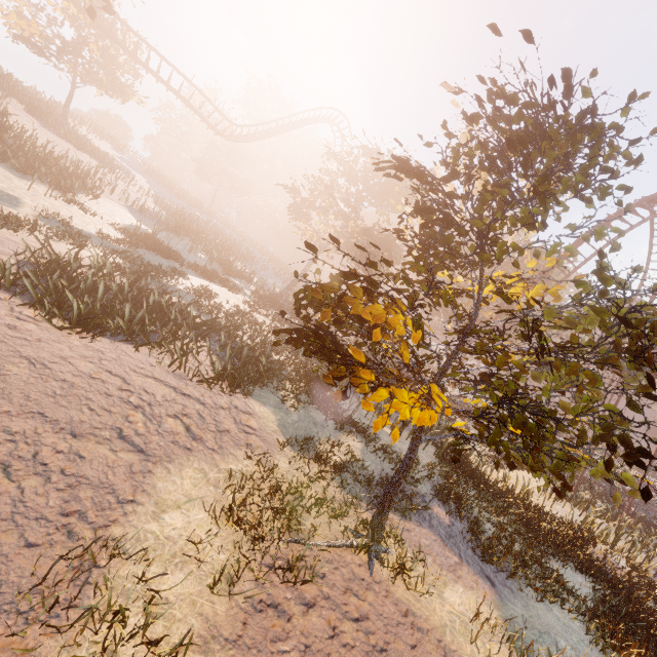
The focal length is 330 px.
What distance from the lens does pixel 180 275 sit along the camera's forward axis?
16.2 metres

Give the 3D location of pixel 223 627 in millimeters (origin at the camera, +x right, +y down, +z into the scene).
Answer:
(-1231, 3500, 3842)

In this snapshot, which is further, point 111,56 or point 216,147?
point 216,147

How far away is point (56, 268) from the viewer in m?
9.13

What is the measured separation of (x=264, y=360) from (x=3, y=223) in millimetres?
9511

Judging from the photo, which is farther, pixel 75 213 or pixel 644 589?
pixel 75 213

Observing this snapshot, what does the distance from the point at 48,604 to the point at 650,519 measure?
31275mm

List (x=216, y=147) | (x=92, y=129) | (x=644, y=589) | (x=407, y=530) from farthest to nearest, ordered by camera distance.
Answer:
(x=216, y=147), (x=92, y=129), (x=644, y=589), (x=407, y=530)

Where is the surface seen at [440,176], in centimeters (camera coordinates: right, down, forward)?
(185, -251, 542)

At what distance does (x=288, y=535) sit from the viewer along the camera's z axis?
563cm

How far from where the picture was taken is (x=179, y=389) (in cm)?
752

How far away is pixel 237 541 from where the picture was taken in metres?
4.69

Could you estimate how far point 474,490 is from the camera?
11.3 metres

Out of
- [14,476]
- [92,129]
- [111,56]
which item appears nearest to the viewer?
[14,476]

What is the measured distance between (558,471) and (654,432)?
75.0 metres

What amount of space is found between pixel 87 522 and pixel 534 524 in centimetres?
1442

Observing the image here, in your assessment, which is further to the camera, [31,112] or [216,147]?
[216,147]

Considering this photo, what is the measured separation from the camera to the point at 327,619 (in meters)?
4.51

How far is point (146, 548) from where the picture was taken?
3928 mm

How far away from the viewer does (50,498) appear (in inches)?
160

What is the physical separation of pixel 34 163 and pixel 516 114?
2384 cm

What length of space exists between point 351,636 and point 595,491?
2777cm

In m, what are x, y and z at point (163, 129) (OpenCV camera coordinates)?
(-26.94, -32.48, 53.72)
